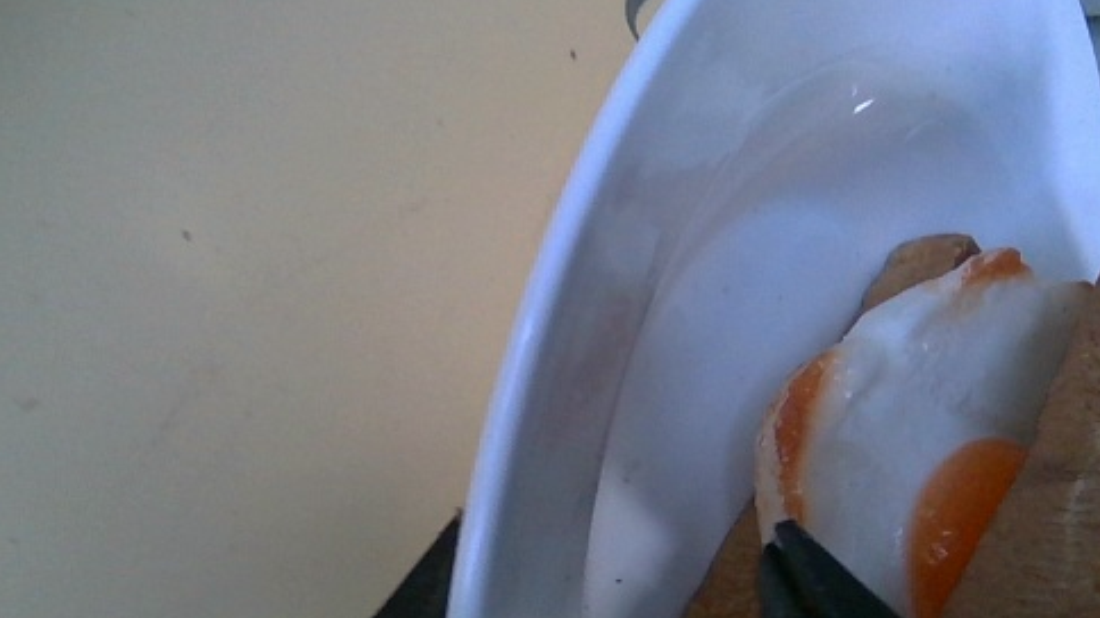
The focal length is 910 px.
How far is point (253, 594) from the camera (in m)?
0.102
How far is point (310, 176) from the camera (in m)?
0.104
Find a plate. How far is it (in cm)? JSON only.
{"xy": [864, 76], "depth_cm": 13.4}
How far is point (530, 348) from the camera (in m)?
0.084
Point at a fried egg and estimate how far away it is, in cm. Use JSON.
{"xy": [894, 439], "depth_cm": 12.7}
